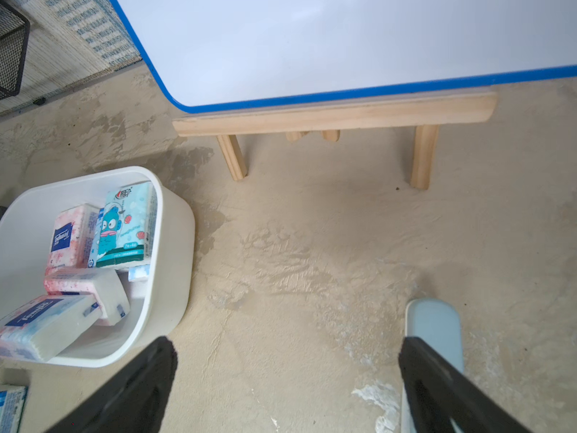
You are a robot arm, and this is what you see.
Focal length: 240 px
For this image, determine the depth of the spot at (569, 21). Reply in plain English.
Seen from the camera, the spot at (569, 21) lies at a depth of 4.4 inches.
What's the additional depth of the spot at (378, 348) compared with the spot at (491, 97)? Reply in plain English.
Relative to the camera, the spot at (378, 348) is deeper than the spot at (491, 97) by 2.6 inches.
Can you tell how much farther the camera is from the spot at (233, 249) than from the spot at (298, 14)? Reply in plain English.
The depth gap between the spot at (298, 14) and the farther spot at (233, 249) is 4.7 inches.
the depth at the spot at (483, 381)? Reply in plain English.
The spot at (483, 381) has a depth from the camera of 6.7 inches.
